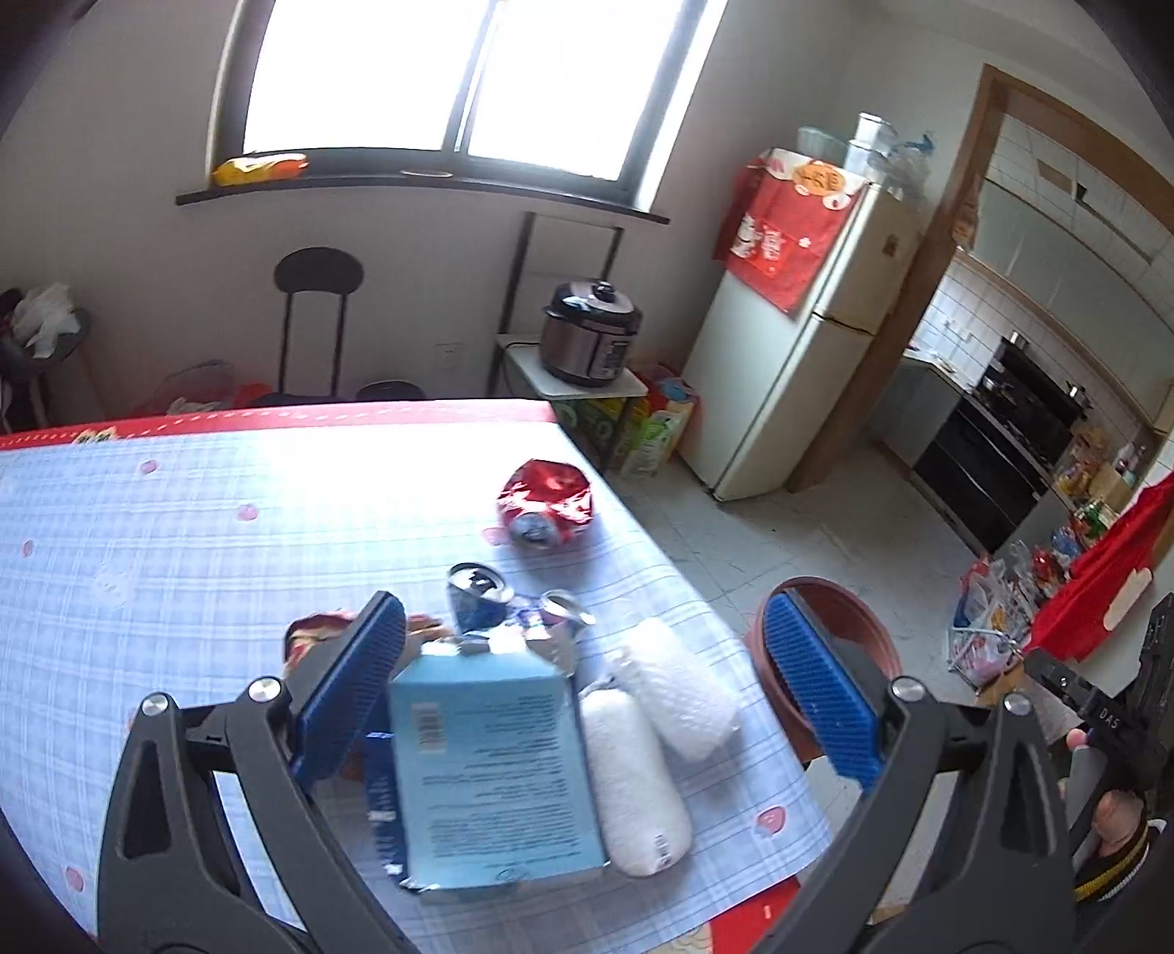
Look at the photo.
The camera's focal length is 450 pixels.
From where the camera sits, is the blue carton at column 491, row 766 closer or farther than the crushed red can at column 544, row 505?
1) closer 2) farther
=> 1
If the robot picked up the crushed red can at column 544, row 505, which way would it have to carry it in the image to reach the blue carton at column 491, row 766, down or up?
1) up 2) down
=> 2
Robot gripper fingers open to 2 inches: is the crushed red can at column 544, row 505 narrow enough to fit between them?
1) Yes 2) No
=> 2
